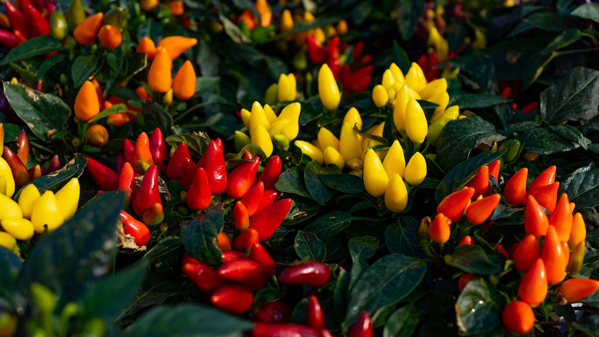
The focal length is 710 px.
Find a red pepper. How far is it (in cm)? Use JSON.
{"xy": [214, 168], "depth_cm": 37.5}
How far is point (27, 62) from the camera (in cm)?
47.3
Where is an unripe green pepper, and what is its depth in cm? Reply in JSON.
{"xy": [58, 23], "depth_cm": 46.3}
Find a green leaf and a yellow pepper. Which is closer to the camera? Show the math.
Green leaf: at (188, 322), depth ≈ 27.1 cm
Yellow pepper: at (374, 174), depth ≈ 37.9 cm
Compare the depths: 27.1 < 37.9
Closer to the camera: green leaf
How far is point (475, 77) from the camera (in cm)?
51.6
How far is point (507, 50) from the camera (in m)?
0.559
